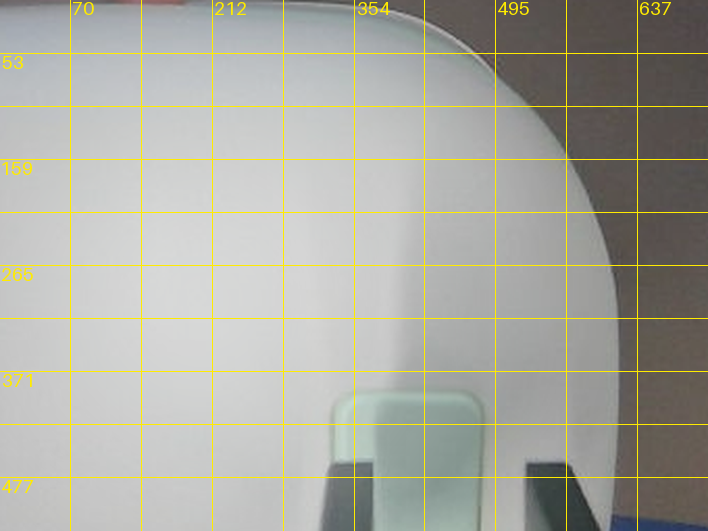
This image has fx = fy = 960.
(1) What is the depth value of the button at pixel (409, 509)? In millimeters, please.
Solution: 164
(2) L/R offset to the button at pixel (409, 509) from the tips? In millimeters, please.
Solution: 7 left
